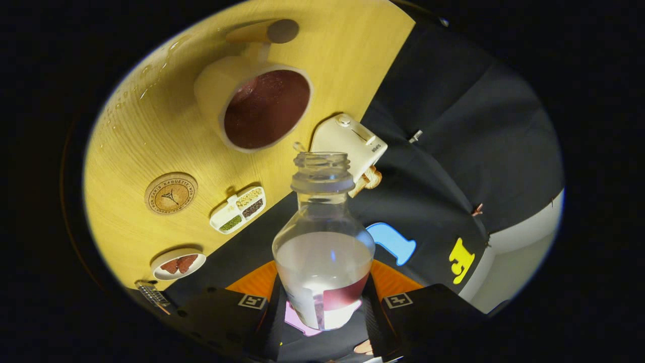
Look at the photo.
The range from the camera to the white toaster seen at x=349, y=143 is 349 mm.
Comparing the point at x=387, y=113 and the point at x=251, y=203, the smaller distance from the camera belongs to the point at x=251, y=203.
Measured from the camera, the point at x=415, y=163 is 935 mm away.
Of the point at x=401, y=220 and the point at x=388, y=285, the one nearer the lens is the point at x=388, y=285.
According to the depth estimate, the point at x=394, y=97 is 832 mm from the camera.
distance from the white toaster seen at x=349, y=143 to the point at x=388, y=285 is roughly 324 mm
